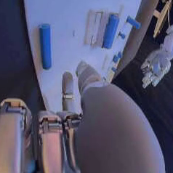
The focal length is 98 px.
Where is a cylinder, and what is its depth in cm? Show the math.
Location: (46, 46)
Opposite edges: (44, 24), (46, 69)
Apparent size = √((46 − 44)² + (69 − 24)²) = 45 px
Actual size ≈ 5.3 cm
Depth = focal length × actual size ÷ apparent size = 98 × 5.3 ÷ 45 = 11.5 cm
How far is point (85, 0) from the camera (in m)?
0.126
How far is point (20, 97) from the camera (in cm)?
14.2
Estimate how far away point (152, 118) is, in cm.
87.4
